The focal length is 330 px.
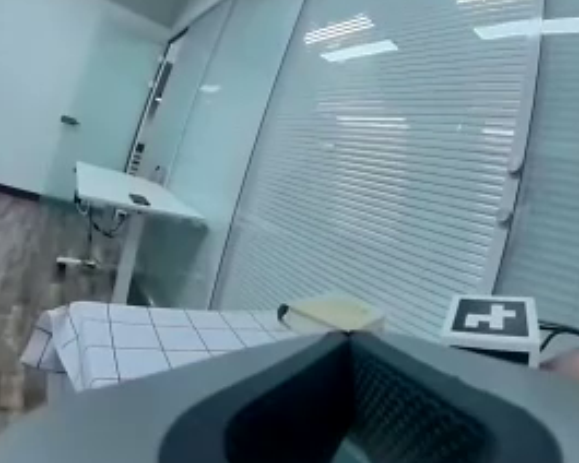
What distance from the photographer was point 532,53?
539 mm

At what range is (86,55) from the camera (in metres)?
3.30

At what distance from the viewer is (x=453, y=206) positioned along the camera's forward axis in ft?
2.25

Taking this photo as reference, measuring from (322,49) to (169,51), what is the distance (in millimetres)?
3393

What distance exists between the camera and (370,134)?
918mm

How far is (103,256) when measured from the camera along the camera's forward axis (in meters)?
2.66

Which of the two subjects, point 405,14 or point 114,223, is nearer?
point 405,14

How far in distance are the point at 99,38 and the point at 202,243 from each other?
3.29 m

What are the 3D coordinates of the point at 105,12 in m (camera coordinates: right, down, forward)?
(-2.263, -2.420, 3.211)

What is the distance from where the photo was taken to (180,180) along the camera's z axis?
6.997 feet

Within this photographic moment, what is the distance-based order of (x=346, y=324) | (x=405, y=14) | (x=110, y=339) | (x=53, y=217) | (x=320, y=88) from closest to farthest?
(x=110, y=339)
(x=346, y=324)
(x=405, y=14)
(x=320, y=88)
(x=53, y=217)

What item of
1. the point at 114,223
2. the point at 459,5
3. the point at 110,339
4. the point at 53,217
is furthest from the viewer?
the point at 53,217

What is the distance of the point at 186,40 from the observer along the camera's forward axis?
9.571 ft

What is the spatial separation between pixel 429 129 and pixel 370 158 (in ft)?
0.66

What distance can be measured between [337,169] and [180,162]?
1.50 metres

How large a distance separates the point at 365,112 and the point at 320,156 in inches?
8.73

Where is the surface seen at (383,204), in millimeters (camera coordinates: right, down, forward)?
(247, -70, 849)

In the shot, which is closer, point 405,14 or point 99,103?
point 405,14

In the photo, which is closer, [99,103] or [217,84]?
[217,84]

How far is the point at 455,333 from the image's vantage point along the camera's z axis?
0.641 feet

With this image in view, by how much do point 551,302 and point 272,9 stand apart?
73.76 inches

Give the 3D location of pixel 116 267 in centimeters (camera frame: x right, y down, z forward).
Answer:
(-138.1, 31.1, 262.5)

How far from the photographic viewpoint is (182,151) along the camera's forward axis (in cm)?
220.5
